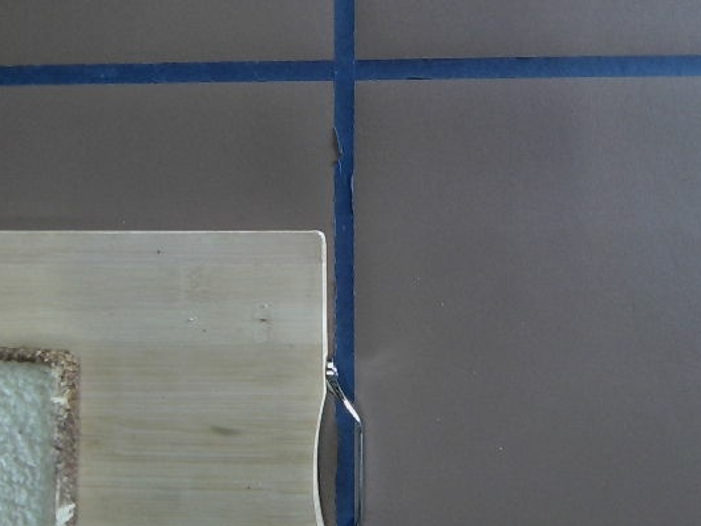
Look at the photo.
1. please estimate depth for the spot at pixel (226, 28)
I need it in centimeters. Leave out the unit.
31.2
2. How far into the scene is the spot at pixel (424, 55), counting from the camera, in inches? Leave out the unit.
12.2
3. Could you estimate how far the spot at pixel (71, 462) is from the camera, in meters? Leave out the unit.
0.311
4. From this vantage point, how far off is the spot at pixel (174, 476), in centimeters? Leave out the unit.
31.0
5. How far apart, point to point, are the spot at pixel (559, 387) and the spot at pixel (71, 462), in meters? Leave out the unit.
0.251
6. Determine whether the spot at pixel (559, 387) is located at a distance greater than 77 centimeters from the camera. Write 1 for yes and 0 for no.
0
